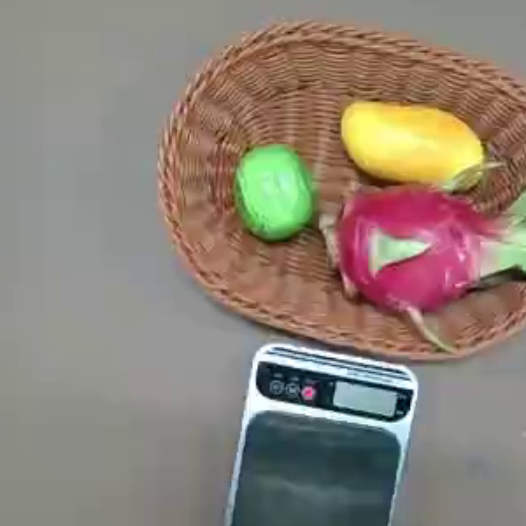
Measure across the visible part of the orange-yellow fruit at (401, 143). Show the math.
Actual size ≈ 11.6 cm
Opposite edges: (340, 138), (485, 150)
Size in the image = √((485 − 340)² + (150 − 138)²) = 145 px
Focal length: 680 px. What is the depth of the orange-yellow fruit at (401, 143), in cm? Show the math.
Depth = focal length × actual size ÷ size in the image = 680 × 11.6 ÷ 145 = 54.4 cm
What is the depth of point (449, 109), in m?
0.569
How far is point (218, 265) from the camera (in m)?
0.572
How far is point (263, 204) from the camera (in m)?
0.528
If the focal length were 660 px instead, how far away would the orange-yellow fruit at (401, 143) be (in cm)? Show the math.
Depth = focal length × actual size ÷ size in the image = 660 × 11.6 ÷ 145 = 52.8 cm
